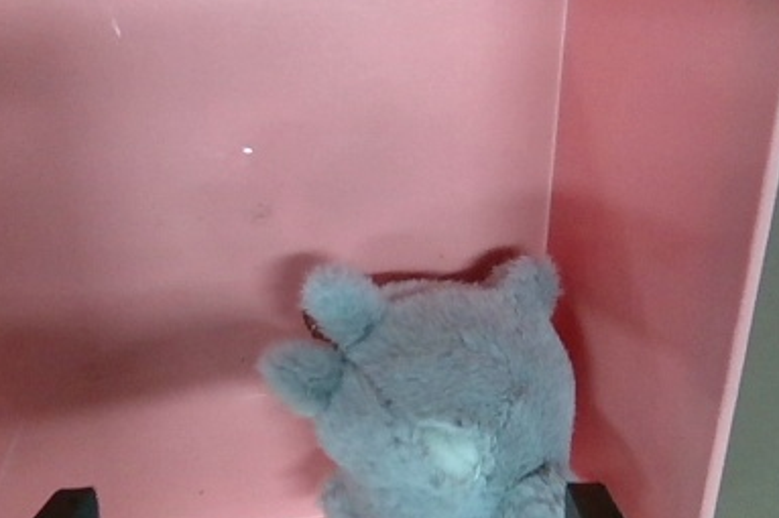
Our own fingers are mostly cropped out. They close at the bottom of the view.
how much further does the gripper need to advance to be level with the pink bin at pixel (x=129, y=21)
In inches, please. 3.2 in
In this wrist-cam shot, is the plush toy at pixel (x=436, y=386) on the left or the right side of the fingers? Right
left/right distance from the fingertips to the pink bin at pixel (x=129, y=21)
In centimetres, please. Left by 6.4 cm
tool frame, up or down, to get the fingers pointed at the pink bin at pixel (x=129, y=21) Up
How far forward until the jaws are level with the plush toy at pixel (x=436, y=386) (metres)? 0.071 m
